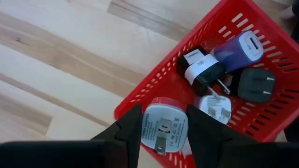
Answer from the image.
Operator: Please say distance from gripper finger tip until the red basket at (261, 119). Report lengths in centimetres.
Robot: 10.3 cm
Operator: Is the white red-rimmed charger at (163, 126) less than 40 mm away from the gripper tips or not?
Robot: Yes
